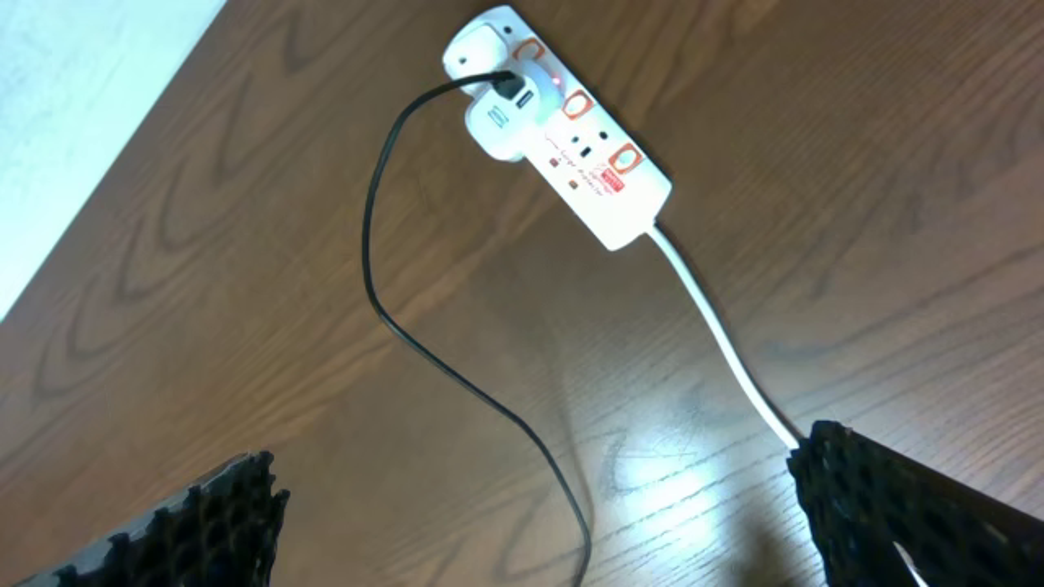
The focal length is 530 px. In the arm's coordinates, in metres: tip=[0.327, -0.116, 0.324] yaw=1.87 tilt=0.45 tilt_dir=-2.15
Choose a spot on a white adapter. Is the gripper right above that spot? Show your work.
White adapter: pixel (539, 119)
Spot straight below the gripper: (646, 300)
Gap right in the image ≈ -0.072 m
Gap up in the image ≈ 0.130 m
Image right, in the arm's axes = (cos(yaw), sin(yaw)) = (cos(1.87), sin(1.87)) = (-0.295, 0.956)
Image up, in the arm's axes = (-sin(yaw), cos(yaw)) = (-0.956, -0.295)
Move = gap right · image right + gap up · image up = -0.072 · (-0.295, 0.956) + 0.130 · (-0.956, -0.295) = (-0.103, -0.107) m
Goal = tip + move = (0.327, -0.116) + (-0.103, -0.107) = (0.224, -0.223) m
Length of the move = √((-0.103)² + (-0.107)²) = 0.149 m
Lined up (within 0.02 m)? 0.149 ≥ 0.02, so no
